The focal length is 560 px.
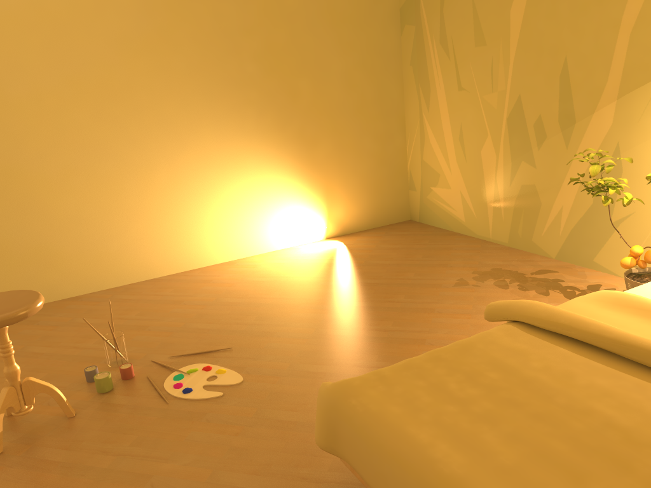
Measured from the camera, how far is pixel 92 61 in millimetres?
3683

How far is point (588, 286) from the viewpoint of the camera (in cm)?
326

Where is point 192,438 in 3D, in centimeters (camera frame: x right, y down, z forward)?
(-51, 75, 217)

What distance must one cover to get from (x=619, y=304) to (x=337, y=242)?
2.86 metres

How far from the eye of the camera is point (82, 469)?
204cm

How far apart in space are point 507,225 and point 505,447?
3.00 metres

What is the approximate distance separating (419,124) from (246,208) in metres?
1.63

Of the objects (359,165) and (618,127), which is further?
(359,165)

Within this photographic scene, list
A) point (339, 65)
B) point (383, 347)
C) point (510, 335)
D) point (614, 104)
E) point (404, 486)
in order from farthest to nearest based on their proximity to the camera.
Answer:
point (339, 65) → point (614, 104) → point (383, 347) → point (510, 335) → point (404, 486)

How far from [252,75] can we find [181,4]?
2.22 feet

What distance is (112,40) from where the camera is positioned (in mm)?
3713

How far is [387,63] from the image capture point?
4.72 metres

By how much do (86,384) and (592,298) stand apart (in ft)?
7.34

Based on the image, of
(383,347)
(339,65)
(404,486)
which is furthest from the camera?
(339,65)

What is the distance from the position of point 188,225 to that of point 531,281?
2.43 meters

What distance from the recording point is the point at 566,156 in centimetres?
352

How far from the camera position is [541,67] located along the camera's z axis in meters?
3.54

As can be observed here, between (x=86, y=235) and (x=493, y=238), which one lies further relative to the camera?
(x=493, y=238)

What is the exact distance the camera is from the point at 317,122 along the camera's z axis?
14.8 ft

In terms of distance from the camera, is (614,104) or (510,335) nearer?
(510,335)

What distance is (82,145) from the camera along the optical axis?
375 cm

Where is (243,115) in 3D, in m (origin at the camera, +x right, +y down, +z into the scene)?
(-0.62, -0.96, 4.23)

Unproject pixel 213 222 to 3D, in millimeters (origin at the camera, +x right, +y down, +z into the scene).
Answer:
(-849, -162, 4289)
